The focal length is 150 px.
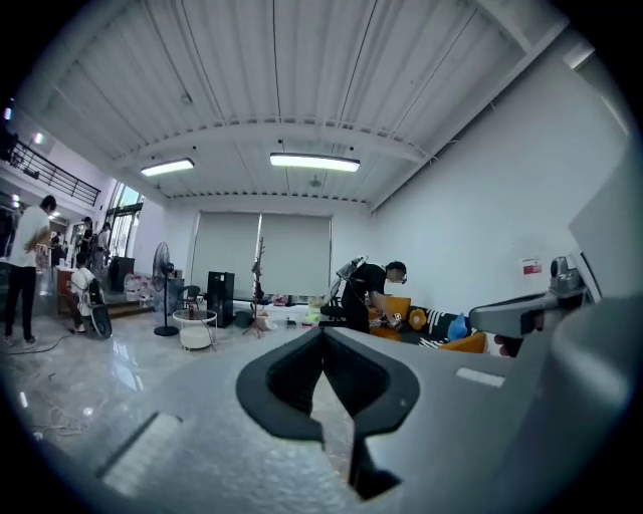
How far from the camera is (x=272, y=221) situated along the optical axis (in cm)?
371.1

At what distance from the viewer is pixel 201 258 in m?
3.41

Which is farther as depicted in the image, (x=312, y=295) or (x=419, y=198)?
(x=312, y=295)

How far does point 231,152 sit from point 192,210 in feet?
8.07

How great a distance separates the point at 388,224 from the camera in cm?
303.4

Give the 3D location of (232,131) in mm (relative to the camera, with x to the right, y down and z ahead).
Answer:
(-1190, -1693, 1535)

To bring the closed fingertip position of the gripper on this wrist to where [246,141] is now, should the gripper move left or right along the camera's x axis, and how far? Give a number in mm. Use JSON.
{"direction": "left", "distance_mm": 1124}

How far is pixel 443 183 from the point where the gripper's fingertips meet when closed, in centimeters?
241.1

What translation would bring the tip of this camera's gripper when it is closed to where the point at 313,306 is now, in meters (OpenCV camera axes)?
(-0.161, 1.083, 3.186)

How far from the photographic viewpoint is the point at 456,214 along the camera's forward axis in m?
1.42

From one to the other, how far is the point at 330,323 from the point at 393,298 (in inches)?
56.96

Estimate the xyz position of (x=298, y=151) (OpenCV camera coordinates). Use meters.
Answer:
(-0.346, -1.664, 2.117)

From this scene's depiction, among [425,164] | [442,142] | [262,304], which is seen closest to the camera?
[442,142]

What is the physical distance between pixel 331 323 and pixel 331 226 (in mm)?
2286

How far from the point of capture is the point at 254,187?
3184mm

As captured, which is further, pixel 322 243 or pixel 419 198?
pixel 322 243

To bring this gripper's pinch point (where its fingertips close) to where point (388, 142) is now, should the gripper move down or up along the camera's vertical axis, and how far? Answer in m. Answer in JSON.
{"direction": "up", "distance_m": 1.594}

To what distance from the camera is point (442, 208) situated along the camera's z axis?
64.33 inches

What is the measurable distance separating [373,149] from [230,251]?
3.71 meters

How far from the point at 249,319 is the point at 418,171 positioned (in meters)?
4.24

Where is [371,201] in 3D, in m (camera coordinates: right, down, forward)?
(1.265, -1.378, 3.596)

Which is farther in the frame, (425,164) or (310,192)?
(310,192)

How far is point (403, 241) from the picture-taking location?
250.4 centimetres

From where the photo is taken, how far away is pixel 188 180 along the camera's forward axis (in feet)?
8.58

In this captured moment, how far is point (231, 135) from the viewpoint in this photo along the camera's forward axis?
1.55m

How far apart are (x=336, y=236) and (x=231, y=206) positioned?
2752 millimetres

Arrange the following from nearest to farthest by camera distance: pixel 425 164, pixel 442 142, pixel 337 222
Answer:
pixel 442 142 < pixel 425 164 < pixel 337 222
